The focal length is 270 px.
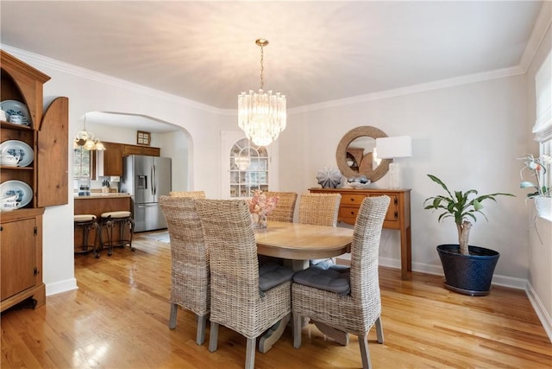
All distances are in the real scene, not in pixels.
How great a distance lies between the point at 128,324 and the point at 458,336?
2.58 metres

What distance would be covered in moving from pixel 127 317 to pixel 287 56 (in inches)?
110

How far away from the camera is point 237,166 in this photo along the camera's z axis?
4.70 m

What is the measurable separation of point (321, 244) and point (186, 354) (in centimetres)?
118

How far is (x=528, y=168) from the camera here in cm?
292

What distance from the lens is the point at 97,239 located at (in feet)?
15.2

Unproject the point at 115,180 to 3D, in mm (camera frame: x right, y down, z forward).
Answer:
(-3842, -103, 6543)

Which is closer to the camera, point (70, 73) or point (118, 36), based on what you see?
point (118, 36)

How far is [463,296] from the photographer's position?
2.78m

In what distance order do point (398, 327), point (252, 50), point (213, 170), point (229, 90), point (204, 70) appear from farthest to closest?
1. point (213, 170)
2. point (229, 90)
3. point (204, 70)
4. point (252, 50)
5. point (398, 327)

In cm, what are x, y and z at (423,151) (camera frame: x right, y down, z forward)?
(191, -43, 356)

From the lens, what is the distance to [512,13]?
201 cm

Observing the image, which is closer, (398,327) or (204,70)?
(398,327)

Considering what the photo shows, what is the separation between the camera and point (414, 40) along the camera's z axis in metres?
2.40

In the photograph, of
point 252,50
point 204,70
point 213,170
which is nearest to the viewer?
point 252,50

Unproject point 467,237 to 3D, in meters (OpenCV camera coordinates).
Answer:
(2.02, 0.55, 2.88)

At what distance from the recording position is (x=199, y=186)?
171 inches

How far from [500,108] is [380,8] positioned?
2.16 m

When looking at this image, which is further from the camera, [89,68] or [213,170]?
[213,170]

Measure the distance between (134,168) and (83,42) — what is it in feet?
13.8

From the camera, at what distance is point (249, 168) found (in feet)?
15.5

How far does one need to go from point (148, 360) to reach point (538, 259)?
10.9 feet

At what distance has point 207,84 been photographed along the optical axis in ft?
11.4
